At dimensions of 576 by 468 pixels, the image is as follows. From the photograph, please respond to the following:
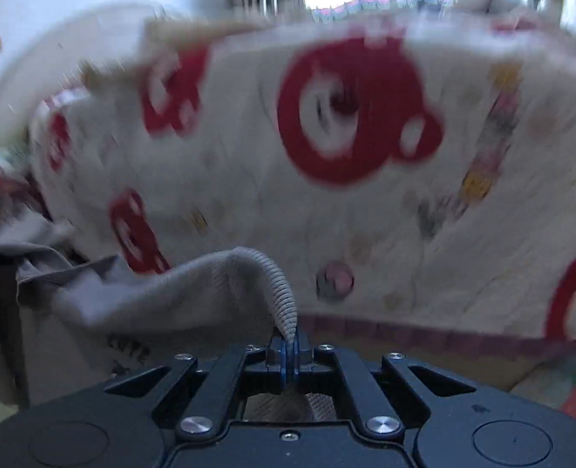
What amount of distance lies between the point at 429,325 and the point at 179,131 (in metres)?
0.551

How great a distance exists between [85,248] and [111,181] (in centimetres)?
29.9

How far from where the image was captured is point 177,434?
50 mm

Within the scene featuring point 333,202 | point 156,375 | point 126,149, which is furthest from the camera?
point 126,149

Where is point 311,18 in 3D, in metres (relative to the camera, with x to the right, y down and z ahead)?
(0.040, -0.386, 0.465)

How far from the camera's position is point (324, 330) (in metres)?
0.546

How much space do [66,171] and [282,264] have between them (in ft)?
2.620

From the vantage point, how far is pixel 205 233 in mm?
609

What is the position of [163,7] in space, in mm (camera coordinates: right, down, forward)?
(-780, -1461, 1503)

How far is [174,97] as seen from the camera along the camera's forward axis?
542mm

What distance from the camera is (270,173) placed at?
0.487 meters

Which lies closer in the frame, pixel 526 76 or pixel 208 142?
pixel 526 76

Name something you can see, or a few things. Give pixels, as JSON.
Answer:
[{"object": "grey garment", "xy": [192, 286]}]

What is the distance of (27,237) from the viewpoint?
53.9 centimetres

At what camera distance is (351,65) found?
0.380 m

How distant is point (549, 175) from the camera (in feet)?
0.936

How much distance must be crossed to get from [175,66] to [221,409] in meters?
0.636
